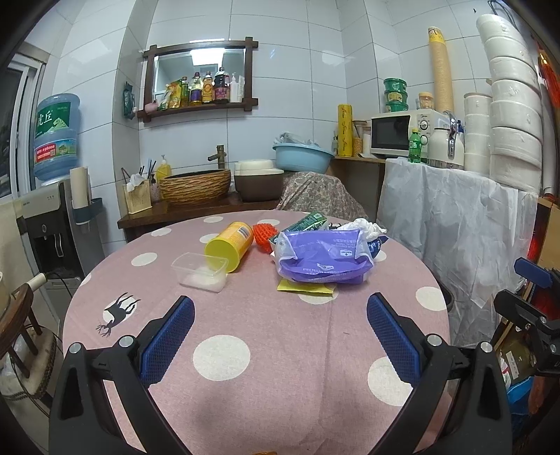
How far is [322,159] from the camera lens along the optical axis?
1.066 m

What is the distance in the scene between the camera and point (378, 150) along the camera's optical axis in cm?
107.0

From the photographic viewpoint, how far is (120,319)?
0.246 m

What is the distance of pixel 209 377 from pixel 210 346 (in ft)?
0.154

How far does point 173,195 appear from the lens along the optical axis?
0.896 m

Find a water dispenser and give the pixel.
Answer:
(52, 224)

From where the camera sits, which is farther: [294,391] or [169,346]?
[294,391]

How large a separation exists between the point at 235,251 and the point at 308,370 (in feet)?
0.784

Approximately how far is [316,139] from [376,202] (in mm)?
604

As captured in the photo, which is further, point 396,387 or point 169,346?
point 396,387

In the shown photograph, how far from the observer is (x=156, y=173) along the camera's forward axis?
1105mm

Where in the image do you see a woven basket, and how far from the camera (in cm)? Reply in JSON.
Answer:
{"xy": [196, 186], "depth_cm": 89.3}

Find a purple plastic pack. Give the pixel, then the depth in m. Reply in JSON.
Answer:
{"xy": [324, 261], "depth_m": 0.335}

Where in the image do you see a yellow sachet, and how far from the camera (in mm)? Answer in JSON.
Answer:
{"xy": [305, 288], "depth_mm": 333}

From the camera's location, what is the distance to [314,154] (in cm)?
103.7

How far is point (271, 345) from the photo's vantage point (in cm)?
23.5

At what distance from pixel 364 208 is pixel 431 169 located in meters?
0.733

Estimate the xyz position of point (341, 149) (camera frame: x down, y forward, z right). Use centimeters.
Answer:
(-55.9, 129.5, 39.6)

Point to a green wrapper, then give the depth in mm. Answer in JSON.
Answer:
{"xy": [308, 222], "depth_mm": 427}

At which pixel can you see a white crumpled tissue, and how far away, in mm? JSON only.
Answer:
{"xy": [368, 228], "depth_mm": 367}

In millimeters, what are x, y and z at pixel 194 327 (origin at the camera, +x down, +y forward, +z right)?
(127, 256, -118)

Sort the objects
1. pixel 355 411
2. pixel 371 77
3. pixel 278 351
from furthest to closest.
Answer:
1. pixel 371 77
2. pixel 278 351
3. pixel 355 411

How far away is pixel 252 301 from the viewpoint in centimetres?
31.6
